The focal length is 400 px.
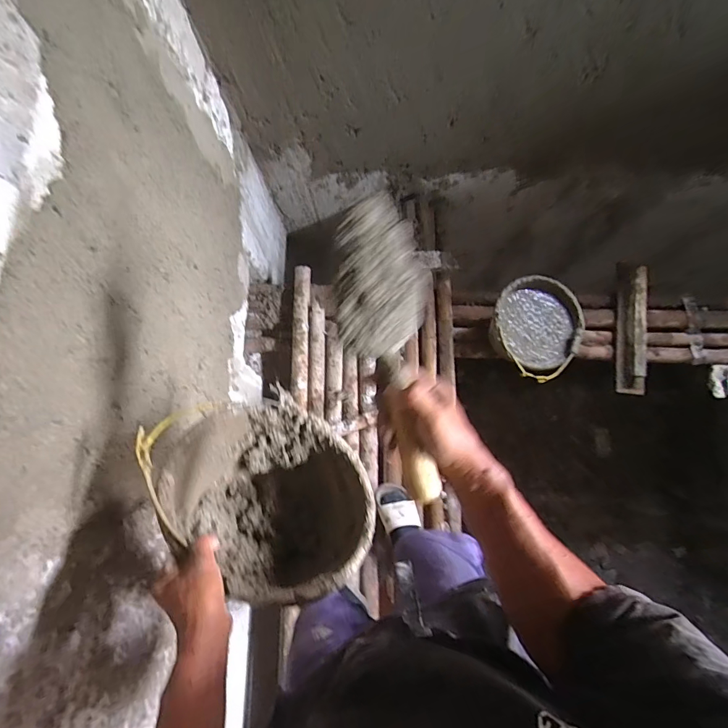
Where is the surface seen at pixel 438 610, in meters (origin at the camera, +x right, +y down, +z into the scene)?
(0.099, 0.328, 0.532)

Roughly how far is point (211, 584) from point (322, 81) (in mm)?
1111

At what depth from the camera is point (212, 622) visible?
0.391 metres

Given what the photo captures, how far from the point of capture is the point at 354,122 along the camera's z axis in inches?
44.30

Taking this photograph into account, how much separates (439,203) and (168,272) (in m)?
1.000

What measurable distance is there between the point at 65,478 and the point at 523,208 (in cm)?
157.1

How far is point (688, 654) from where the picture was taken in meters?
0.247

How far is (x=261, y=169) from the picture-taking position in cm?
131.9

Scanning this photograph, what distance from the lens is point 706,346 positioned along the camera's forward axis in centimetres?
137.6

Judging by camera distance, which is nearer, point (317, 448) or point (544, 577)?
point (544, 577)

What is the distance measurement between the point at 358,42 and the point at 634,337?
116.4 centimetres

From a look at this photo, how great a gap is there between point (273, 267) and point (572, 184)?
108.8 centimetres

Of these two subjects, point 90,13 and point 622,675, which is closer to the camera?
point 622,675

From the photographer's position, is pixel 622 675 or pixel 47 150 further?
pixel 47 150

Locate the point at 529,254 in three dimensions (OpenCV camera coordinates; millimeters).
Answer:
(713, -471, 1723)

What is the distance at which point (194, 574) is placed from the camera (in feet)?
1.359

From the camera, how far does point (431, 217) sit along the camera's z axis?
55.17 inches

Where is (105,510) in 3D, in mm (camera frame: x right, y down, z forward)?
(-377, 213, 582)

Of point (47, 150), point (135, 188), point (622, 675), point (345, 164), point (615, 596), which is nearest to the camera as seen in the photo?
point (622, 675)

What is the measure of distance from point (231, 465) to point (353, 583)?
709mm

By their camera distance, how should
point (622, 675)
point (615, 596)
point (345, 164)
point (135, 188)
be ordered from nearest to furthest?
1. point (622, 675)
2. point (615, 596)
3. point (135, 188)
4. point (345, 164)

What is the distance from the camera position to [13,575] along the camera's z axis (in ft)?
1.469

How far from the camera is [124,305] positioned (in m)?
0.608
